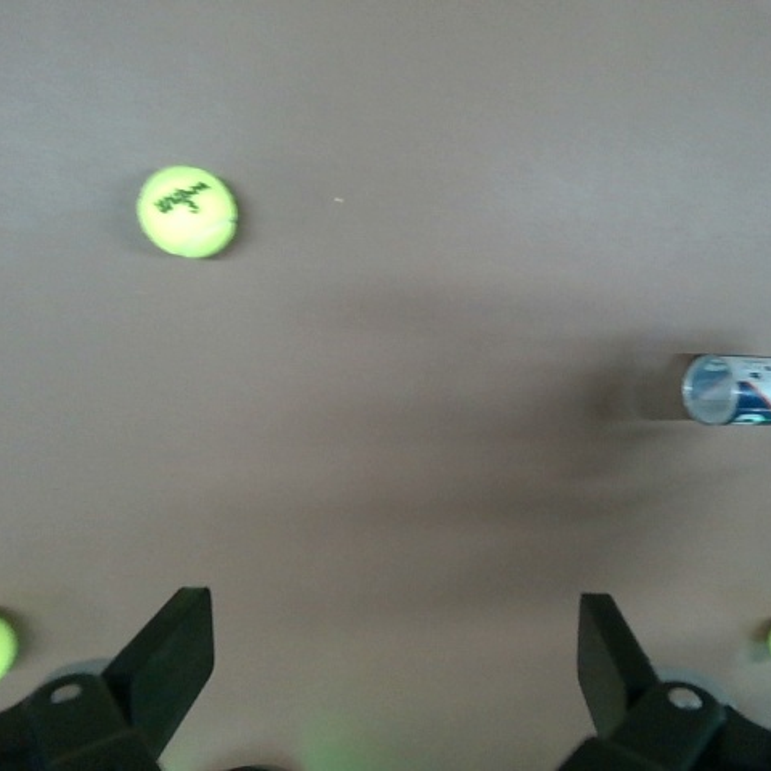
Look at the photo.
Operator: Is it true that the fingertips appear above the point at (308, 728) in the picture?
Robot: Yes.
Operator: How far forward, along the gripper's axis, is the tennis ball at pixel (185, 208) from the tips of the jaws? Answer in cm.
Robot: 30.5 cm from the fingertips.
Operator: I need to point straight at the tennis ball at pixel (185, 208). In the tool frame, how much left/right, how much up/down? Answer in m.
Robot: Shift 0.173 m to the left and 0.171 m up.
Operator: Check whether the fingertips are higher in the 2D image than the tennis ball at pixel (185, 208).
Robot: No.
